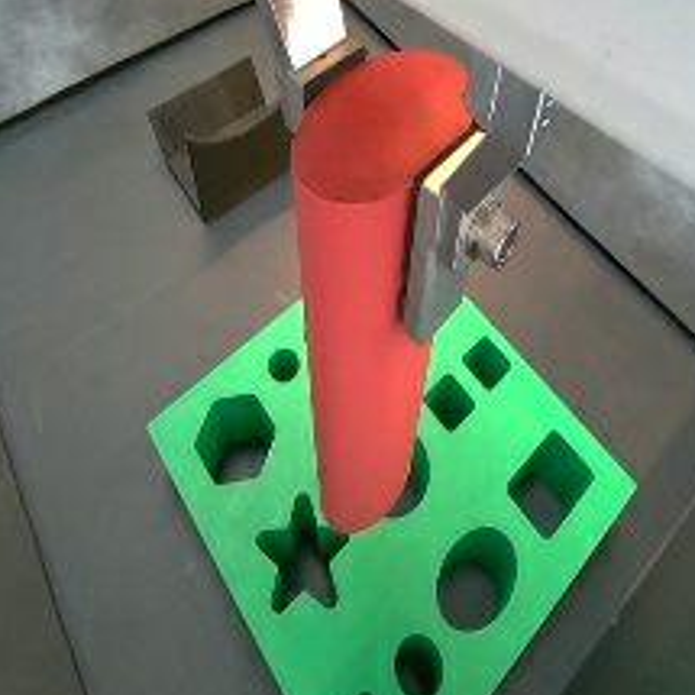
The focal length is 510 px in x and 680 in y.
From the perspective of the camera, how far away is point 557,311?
0.45 m

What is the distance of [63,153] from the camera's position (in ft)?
1.73

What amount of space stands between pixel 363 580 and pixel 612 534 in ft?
0.63

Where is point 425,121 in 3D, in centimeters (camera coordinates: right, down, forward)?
(2.0, -4.5, 13.4)

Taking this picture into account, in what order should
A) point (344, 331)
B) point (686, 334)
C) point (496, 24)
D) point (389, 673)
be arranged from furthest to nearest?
point (686, 334) > point (389, 673) > point (344, 331) > point (496, 24)

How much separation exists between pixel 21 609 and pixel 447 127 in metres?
0.34

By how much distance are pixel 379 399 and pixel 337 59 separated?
0.264ft

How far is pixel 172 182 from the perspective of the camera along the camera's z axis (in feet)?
1.67

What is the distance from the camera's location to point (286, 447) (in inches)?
13.02

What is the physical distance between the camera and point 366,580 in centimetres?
29.5

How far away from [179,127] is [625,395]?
45.6 cm

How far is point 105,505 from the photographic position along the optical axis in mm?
363

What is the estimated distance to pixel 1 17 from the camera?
20.86 inches

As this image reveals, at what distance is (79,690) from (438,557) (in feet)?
0.75

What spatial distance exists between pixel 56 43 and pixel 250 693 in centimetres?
54.4

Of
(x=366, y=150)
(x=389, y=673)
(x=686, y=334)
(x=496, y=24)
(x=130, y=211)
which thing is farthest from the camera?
(x=130, y=211)

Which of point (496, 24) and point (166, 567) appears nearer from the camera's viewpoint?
point (496, 24)

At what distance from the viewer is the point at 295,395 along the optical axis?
1.140 feet

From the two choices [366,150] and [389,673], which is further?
[389,673]

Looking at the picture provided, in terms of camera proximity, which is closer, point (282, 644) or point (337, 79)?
point (337, 79)

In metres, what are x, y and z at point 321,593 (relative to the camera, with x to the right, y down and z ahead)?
(-0.017, 0.124, 0.338)

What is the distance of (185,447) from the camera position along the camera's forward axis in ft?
1.08

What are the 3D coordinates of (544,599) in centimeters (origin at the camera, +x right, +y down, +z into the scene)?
(11.5, 11.0, 29.2)
